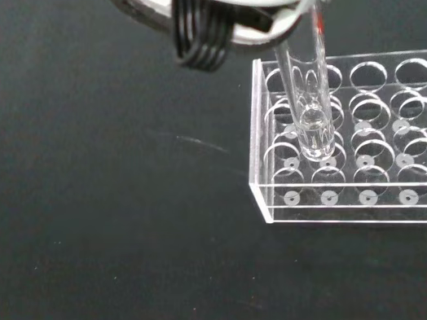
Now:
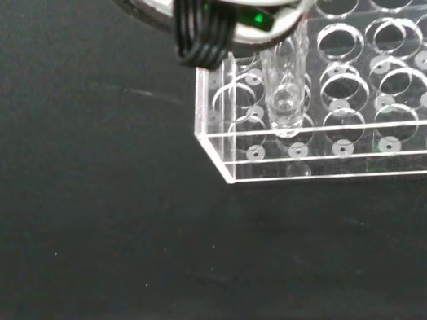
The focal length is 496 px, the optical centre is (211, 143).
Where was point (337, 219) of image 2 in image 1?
[363, 259]
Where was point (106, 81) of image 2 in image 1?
[160, 128]
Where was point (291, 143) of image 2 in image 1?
[323, 191]
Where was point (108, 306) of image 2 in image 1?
out of view
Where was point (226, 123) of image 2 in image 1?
[269, 172]
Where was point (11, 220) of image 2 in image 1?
[74, 246]
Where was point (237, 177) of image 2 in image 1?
[275, 218]
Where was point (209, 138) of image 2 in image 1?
[259, 187]
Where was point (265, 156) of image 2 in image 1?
[300, 201]
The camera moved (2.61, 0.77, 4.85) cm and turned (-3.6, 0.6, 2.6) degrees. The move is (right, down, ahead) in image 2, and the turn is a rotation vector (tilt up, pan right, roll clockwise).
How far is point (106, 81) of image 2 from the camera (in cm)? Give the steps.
Same point in image 1: (160, 128)
Lens distortion: small
With the camera's turn undone = (160, 128) rotated by (3.6, -0.6, -2.6) degrees = (153, 99)
Shift in x = 153 - 106 = 47 px
Pixels from centre = 153 - 211 = -58 px
Depth = (focal length * move right - pixels from centre * move ahead) / shift = (496 * 2.61 - (-58) * 4.85) / 47 = (1294.56 - (-281.3)) / 47 = 1575.86 / 47 = 33.5 cm
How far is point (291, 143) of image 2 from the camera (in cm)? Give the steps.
Same point in image 1: (323, 191)
Lens distortion: small
With the camera's turn undone = (323, 191) rotated by (3.6, -0.6, -2.6) degrees = (318, 155)
Shift in x = 318 - 291 = 27 px
Pixels from centre = 318 - 211 = 107 px
Depth = (focal length * move right - pixels from centre * move ahead) / shift = (496 * 2.61 - 107 * 4.85) / 27 = (1294.56 - 518.95) / 27 = 775.61 / 27 = 28.7 cm
